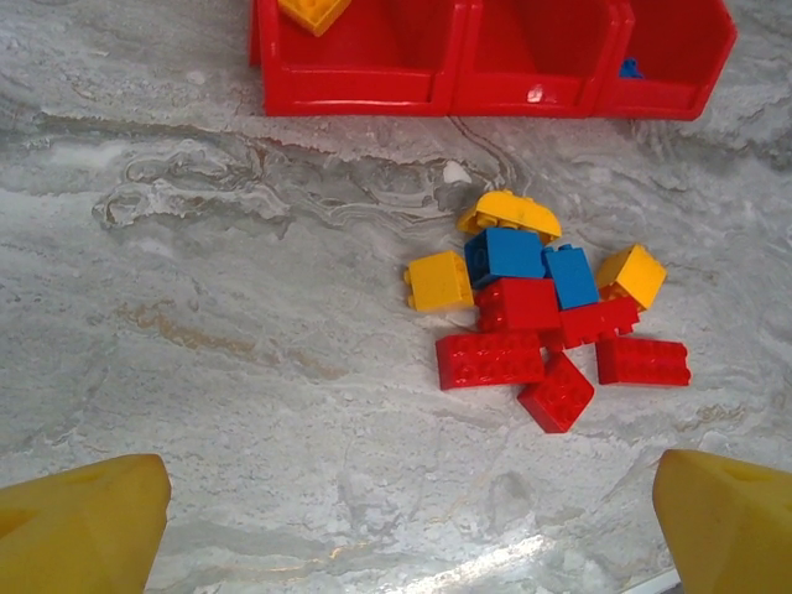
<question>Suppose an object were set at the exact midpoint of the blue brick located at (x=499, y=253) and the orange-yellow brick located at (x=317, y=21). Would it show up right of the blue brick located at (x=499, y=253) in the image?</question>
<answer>No</answer>
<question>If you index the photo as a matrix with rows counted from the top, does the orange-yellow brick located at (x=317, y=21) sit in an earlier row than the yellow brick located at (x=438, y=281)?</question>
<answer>Yes</answer>
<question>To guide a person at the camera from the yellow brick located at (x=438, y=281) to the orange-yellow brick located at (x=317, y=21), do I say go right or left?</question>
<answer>Left</answer>
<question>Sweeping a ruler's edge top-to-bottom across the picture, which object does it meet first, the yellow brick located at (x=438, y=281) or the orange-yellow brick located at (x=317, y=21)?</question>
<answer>The orange-yellow brick</answer>
